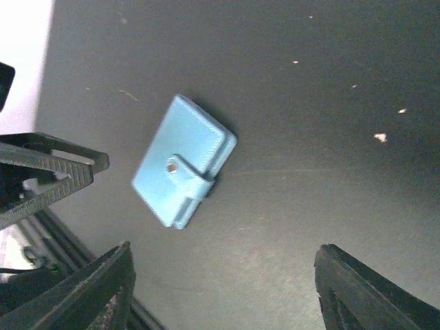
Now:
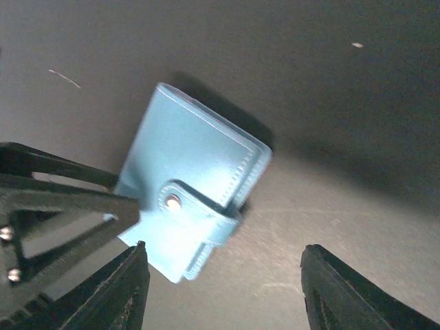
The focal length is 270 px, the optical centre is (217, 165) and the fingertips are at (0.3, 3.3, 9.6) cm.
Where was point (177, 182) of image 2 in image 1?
[176, 155]
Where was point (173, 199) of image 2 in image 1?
[172, 166]
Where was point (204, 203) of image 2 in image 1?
[190, 169]
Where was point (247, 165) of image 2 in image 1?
[218, 146]
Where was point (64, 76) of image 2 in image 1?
[129, 94]
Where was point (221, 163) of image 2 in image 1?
[202, 144]
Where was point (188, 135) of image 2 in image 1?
[187, 126]
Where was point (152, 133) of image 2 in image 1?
[168, 125]
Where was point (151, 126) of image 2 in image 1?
[168, 120]
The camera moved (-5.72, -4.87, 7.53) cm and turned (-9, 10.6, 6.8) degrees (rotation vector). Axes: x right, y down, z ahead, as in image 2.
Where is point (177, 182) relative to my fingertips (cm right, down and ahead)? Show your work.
In image 1: (176, 155)
Lens distortion: small
Without the rotation = (176, 155) rotated by (9, -10.6, -6.8) degrees = (118, 119)
Disparity in y = 119 - 182 = -63 px
Pixels from centre = 119 - 165 = -46 px
Depth = (focal length * move down - pixels from centre * move ahead) / disparity = (270 * (-4.87) - (-46) * 7.53) / (-63) = (-1314.9 - (-346.38)) / (-63) = -968.52 / (-63) = 15.4 cm
Right of the camera = (x - centre x) * depth / focal length = (177 - 217) * 15.4 / 270 = -2.3 cm
Down from the camera = (y - centre y) * depth / focal length = (182 - 165) * 15.4 / 270 = 1.0 cm
Offset = (right, down, depth) - fingertips = (-2.3, 1.0, 15.4) - (0.3, 3.3, 9.6) = (-2.6, -2.3, 5.8) cm
Would closing now pinch that exact spot? no
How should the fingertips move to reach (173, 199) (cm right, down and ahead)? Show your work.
In image 1: (172, 166)
Lens distortion: small
Without the rotation = (172, 166) rotated by (9, -10.6, -6.8) degrees = (115, 131)
Disparity in y = 131 - 199 = -68 px
Pixels from centre = 131 - 165 = -34 px
Depth = (focal length * move down - pixels from centre * move ahead) / disparity = (270 * (-4.87) - (-34) * 7.53) / (-68) = (-1314.9 - (-256.02)) / (-68) = -1058.88 / (-68) = 15.6 cm
Right of the camera = (x - centre x) * depth / focal length = (173 - 217) * 15.6 / 270 = -2.5 cm
Down from the camera = (y - centre y) * depth / focal length = (199 - 165) * 15.6 / 270 = 2.0 cm
Offset = (right, down, depth) - fingertips = (-2.5, 2.0, 15.6) - (0.3, 3.3, 9.6) = (-2.8, -1.3, 6.0) cm
Would closing now pinch that exact spot? no
